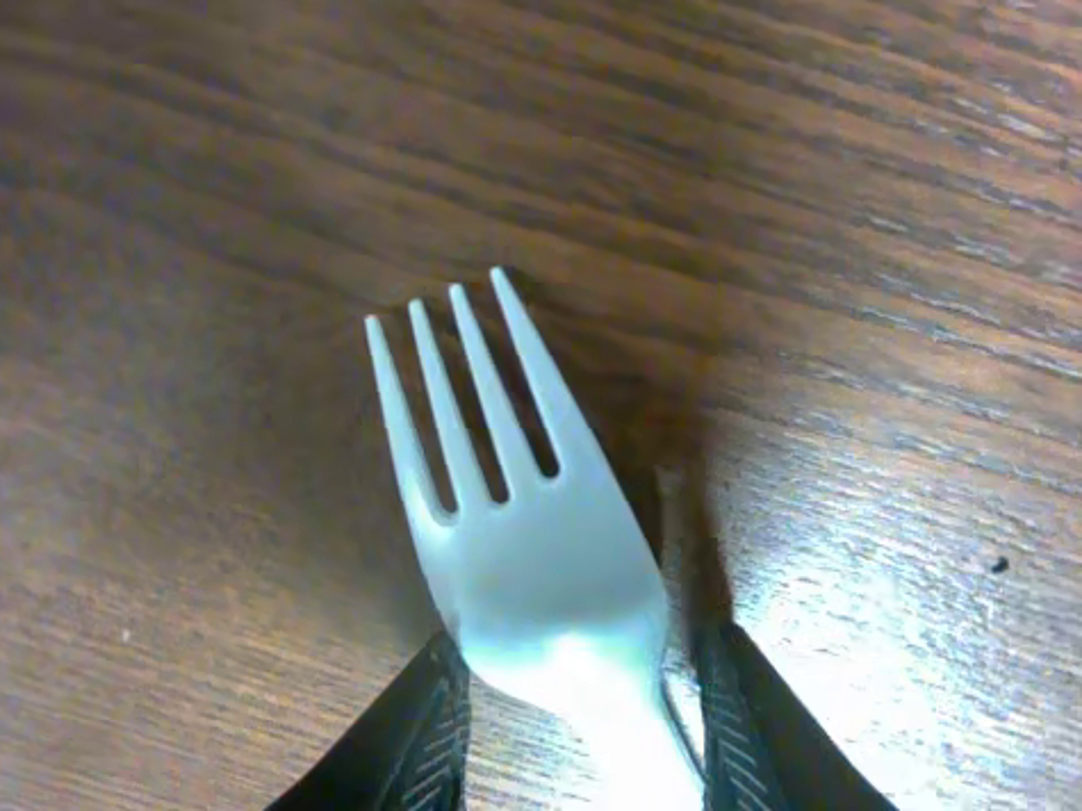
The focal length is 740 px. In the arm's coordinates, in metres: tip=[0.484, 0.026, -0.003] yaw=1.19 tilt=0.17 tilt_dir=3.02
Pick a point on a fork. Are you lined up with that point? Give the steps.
Fork: at (538, 568)
Spot straight below the gripper: (563, 669)
Error right in the image ≈ -0.002 m
Error up in the image ≈ 0.015 m
Image right, in the arm's axes = (cos(yaw), sin(yaw)) = (cos(1.19), sin(1.19)) = (0.372, 0.928)
Image up, in the arm's axes = (-sin(yaw), cos(yaw)) = (-0.928, 0.372)
Move = error right × image right + error up × image up = -0.002 × (0.372, 0.928) + 0.015 × (-0.928, 0.372) = (-0.015, 0.004) m
New position = tip + move = (0.484, 0.026) + (-0.015, 0.004) = (0.469, 0.030) m
Distance to move = √((-0.015)² + 0.004²) = 0.016 m
Lined up (within 0.02 m)? 0.016 < 0.02, so yes
